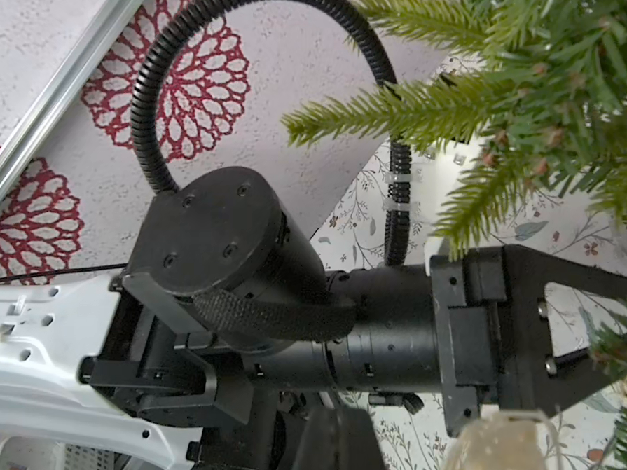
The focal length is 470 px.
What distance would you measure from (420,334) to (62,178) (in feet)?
1.862

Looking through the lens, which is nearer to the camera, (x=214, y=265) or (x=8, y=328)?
(x=214, y=265)

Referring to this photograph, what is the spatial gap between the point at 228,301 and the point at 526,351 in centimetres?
12.1

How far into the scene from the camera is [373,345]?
0.214m

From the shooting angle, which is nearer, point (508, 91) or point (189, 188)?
point (508, 91)

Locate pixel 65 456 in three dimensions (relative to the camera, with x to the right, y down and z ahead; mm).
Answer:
(-364, 298, 763)

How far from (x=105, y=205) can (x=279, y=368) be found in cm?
50.9

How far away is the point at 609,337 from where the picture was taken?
0.152m

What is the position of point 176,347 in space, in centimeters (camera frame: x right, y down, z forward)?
(-6.4, 4.8, 23.6)

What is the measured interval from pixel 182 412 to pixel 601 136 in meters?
0.212

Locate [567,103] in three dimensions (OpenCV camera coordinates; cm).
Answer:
(7.6, -3.7, 13.2)

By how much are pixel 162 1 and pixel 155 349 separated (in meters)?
0.468

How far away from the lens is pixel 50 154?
603 mm

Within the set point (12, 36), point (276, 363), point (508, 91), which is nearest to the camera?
point (508, 91)

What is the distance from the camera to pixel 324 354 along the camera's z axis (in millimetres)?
222

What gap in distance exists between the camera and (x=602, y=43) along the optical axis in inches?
4.89

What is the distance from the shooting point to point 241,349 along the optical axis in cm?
21.3

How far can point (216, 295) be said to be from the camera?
0.174m

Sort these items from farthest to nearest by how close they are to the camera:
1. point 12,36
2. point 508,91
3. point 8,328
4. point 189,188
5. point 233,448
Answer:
1. point 12,36
2. point 233,448
3. point 8,328
4. point 189,188
5. point 508,91

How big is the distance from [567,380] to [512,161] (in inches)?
3.92

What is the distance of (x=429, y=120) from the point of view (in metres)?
0.168

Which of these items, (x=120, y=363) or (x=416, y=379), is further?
(x=120, y=363)

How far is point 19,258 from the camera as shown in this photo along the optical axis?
65.0 cm
